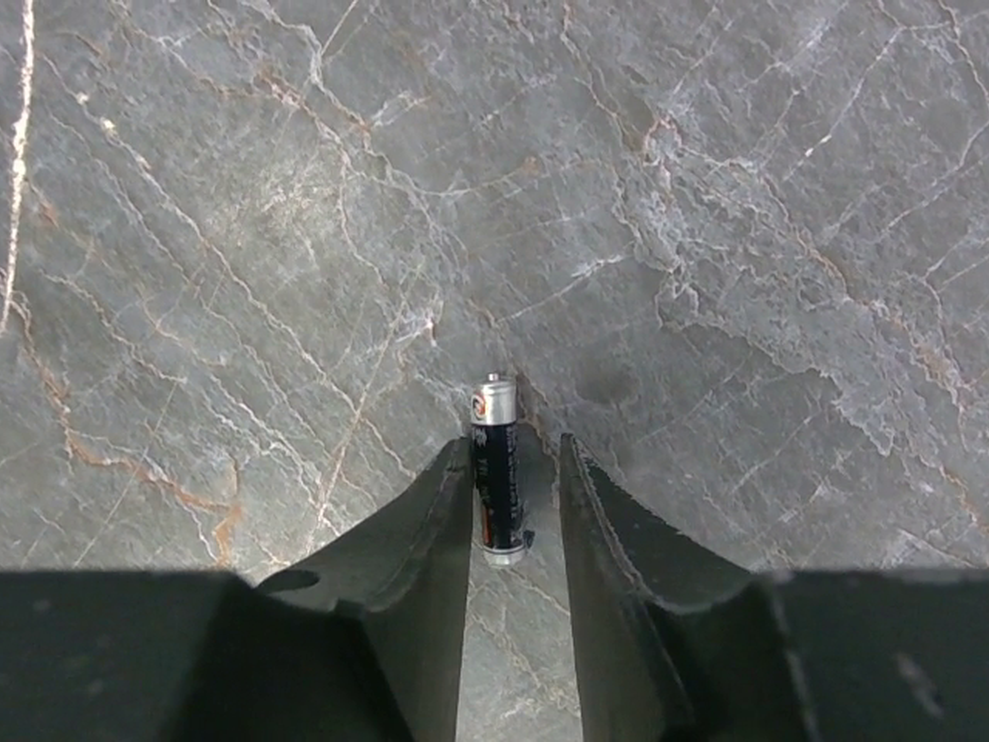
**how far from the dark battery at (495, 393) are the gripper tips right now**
1.3 cm, roughly.

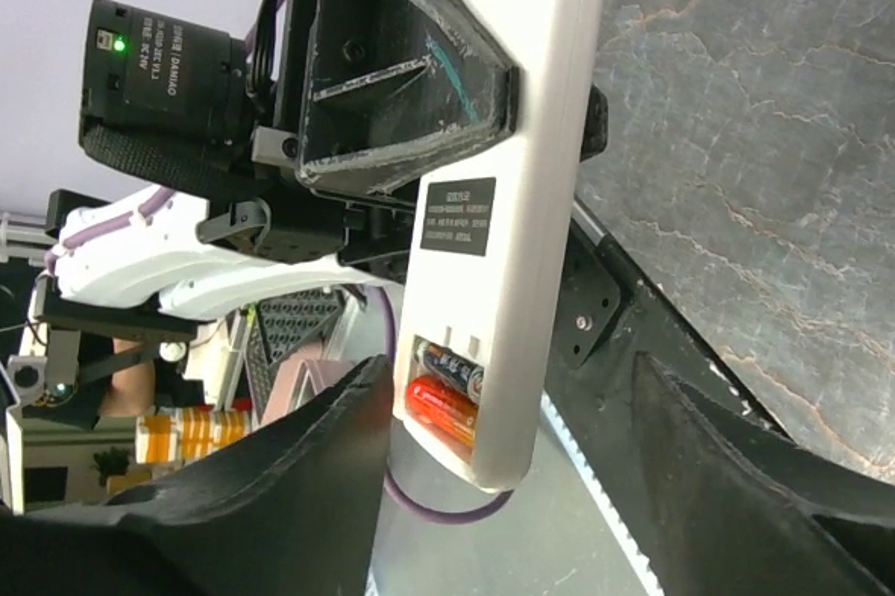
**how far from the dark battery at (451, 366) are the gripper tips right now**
1.5 cm, roughly.

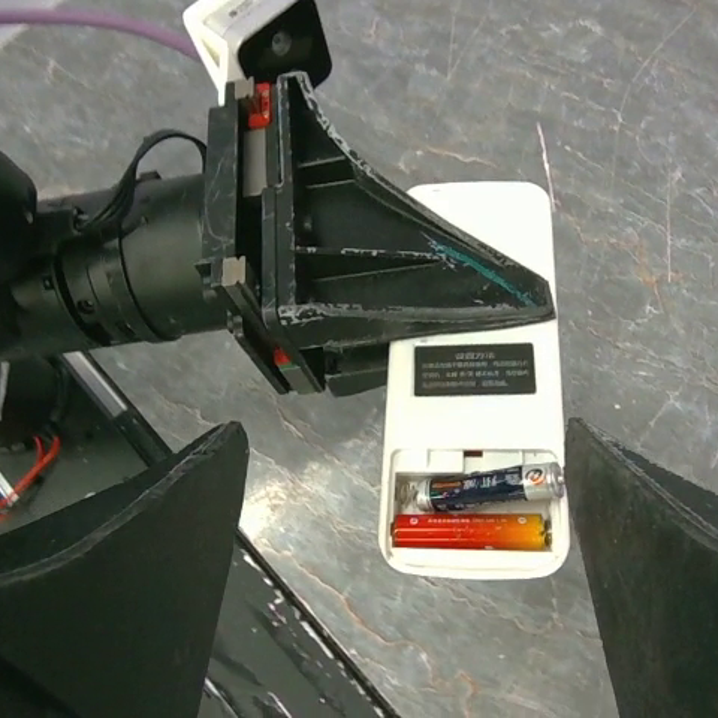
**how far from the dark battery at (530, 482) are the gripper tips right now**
4.8 cm, roughly.

